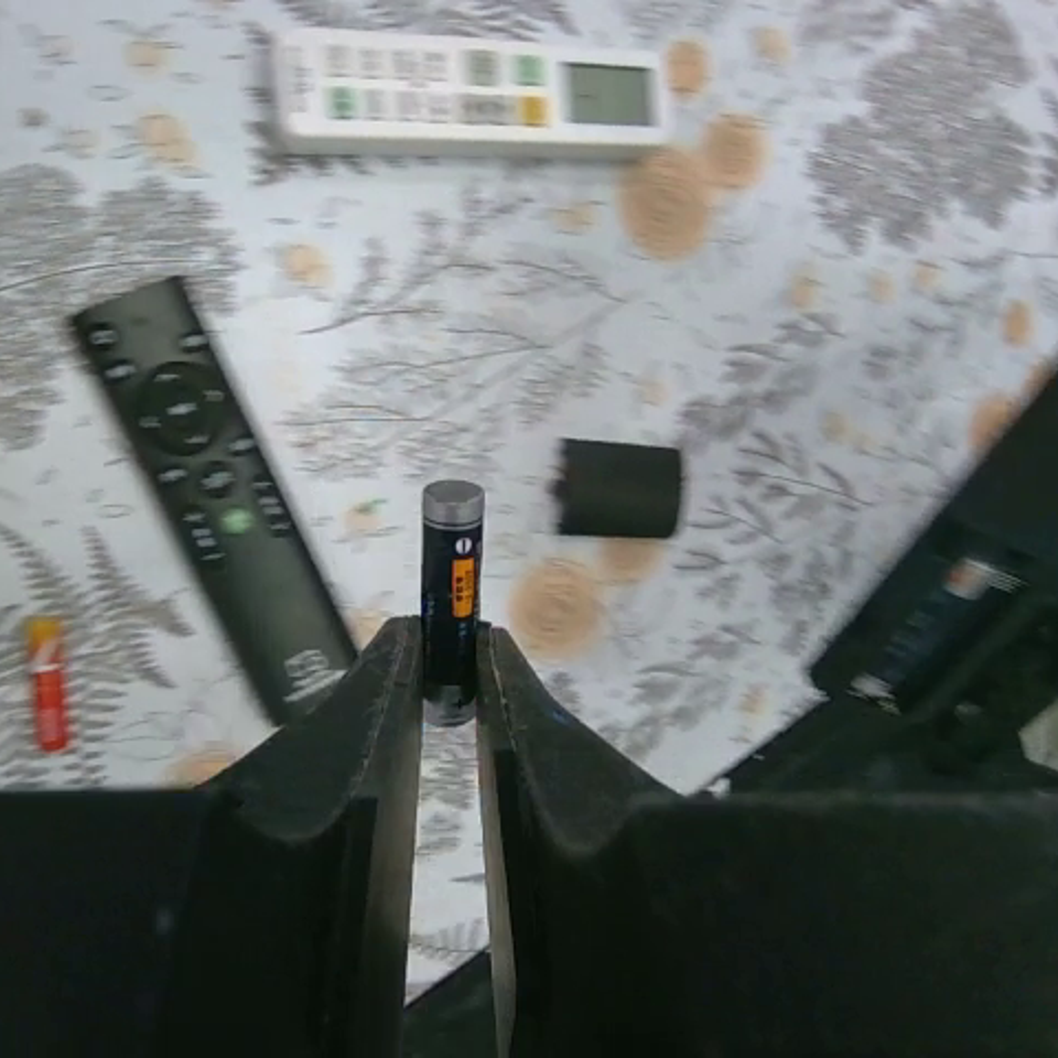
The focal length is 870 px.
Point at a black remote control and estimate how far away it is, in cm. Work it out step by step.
Position in the image: (148, 347)
Edges: (173, 521), (272, 472)
Size in pixels = √((272 − 173)² + (521 − 472)²) = 110 px
Physical size ≈ 3.5 cm
Distance from the camera = focal length × physical size / size in pixels = 870 × 3.5 / 110 = 27.7 cm
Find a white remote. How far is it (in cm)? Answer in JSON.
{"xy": [358, 93], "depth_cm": 28.3}
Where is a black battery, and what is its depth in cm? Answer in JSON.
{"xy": [452, 505], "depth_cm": 13.3}
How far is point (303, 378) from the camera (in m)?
0.30
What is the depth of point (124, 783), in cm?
29.2
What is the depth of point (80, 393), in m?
0.28
